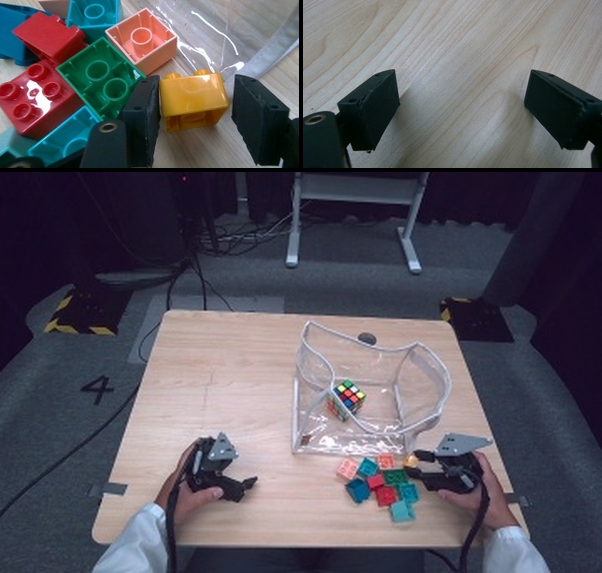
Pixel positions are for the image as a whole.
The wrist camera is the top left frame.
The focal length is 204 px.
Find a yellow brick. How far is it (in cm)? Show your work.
Location: (194, 100)
Edges: (161, 104), (226, 95)
Size in the image = sqrt((226 - 161)^2 + (104 - 95)^2) = 66 px
Real size: about 2.8 cm
Distance = focal length * real size / size in the image = 204 * 2.8 / 66 = 8.7 cm
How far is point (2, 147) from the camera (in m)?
0.078
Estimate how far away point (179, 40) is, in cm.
15.0
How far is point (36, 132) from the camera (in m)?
0.106
